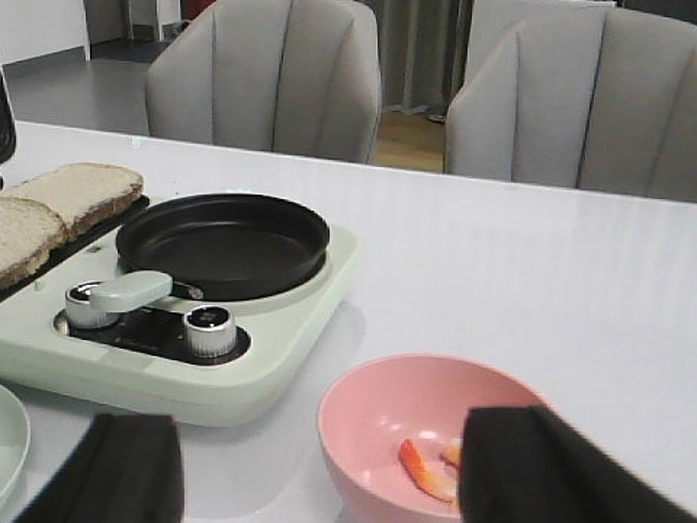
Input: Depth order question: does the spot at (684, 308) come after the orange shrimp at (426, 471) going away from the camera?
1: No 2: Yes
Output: 2
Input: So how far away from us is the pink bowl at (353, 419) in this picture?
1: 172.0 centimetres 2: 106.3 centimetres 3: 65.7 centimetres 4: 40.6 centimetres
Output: 4
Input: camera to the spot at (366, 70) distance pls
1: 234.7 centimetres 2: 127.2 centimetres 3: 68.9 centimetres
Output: 2
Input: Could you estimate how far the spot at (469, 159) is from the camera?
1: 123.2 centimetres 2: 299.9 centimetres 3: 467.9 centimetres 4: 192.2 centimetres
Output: 1
